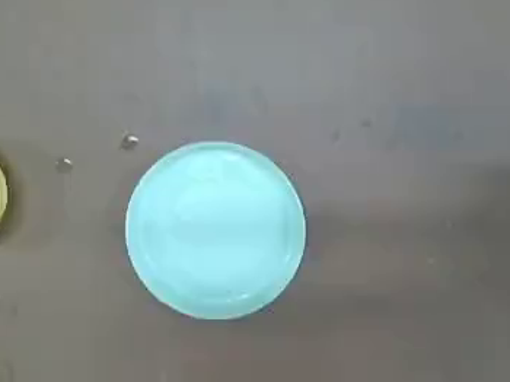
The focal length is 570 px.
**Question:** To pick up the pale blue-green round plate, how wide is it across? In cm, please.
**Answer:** 18.3 centimetres

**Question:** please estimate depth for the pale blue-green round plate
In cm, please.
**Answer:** 59.0 centimetres

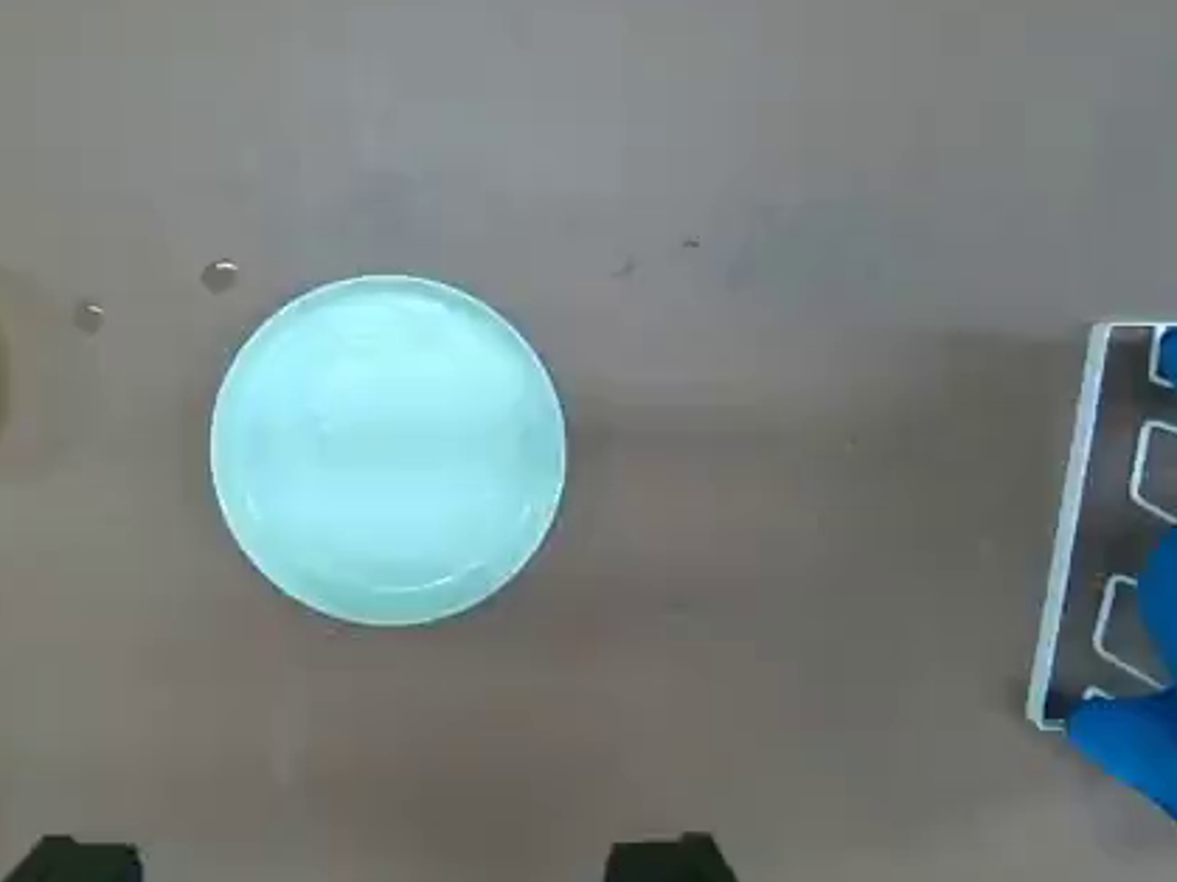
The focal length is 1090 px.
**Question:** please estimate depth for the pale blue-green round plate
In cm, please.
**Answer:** 57.5 centimetres

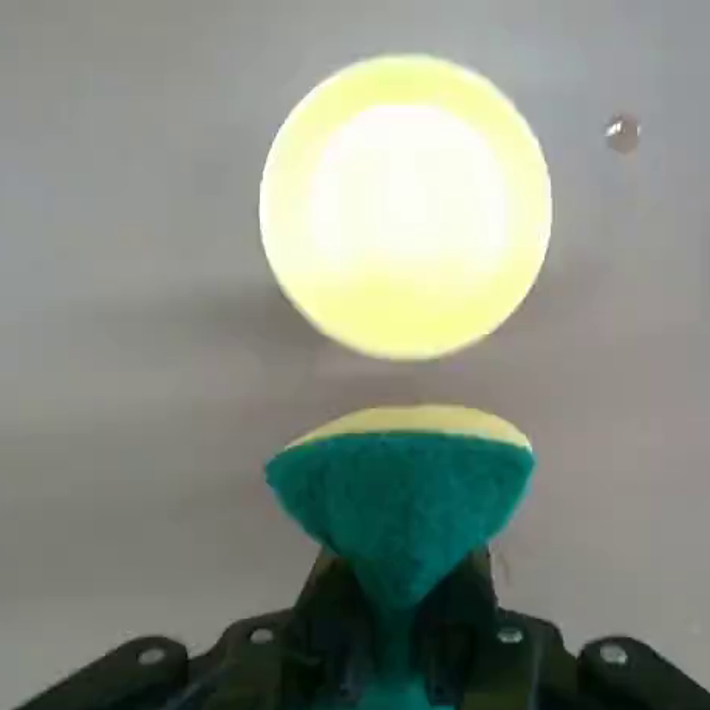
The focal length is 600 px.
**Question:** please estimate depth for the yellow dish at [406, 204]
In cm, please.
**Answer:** 28.1 centimetres

